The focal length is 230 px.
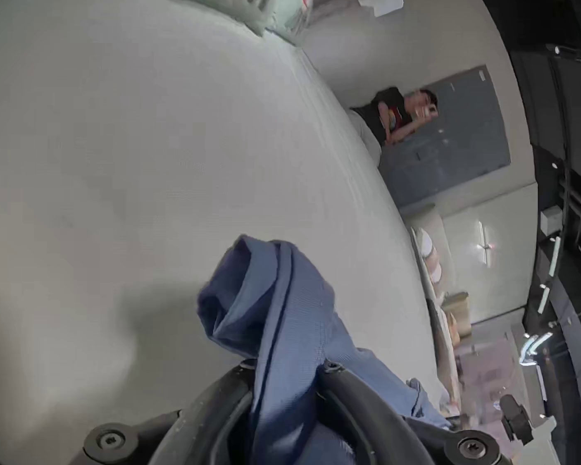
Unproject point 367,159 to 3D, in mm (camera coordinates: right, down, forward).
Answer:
(366, -357, 1069)

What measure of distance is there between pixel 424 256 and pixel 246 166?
3.21 metres

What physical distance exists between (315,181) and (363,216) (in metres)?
0.23

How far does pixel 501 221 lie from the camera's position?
2784 millimetres

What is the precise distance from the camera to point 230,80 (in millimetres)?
263

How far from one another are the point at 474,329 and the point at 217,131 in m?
6.82

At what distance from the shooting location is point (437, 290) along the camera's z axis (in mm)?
3191

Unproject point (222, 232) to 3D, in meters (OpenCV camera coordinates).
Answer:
(-0.050, 0.000, 0.169)

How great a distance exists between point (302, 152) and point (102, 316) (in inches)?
13.63

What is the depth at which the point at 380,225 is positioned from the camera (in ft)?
2.32

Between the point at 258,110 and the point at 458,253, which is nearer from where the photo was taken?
the point at 258,110

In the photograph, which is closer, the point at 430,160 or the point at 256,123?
the point at 256,123

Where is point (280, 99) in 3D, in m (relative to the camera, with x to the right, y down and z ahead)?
(-0.019, -0.242, 0.386)

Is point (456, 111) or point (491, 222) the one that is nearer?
point (456, 111)

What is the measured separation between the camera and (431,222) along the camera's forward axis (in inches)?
116.92

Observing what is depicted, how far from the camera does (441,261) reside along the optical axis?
3273 mm

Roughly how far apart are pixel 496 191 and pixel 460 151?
3.127ft

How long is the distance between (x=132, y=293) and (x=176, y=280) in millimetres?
29

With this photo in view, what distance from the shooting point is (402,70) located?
6.786ft

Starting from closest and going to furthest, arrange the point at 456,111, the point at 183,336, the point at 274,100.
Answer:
1. the point at 183,336
2. the point at 274,100
3. the point at 456,111

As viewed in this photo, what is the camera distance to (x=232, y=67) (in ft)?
0.92

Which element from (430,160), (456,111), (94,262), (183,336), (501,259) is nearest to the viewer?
(94,262)

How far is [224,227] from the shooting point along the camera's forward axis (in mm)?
172
